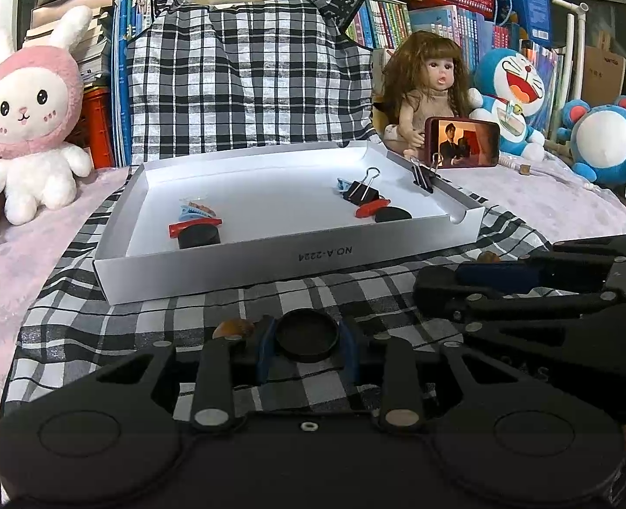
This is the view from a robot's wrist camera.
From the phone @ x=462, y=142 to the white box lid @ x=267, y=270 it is 16.4 in.
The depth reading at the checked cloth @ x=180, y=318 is 7.1 in.
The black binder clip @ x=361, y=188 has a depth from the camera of 12.5 in.
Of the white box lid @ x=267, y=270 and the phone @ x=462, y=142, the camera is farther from the phone.
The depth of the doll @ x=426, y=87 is 18.6 in.
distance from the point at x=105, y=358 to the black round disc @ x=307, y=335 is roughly 4.6 in
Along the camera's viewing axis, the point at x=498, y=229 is 11.3 in out.
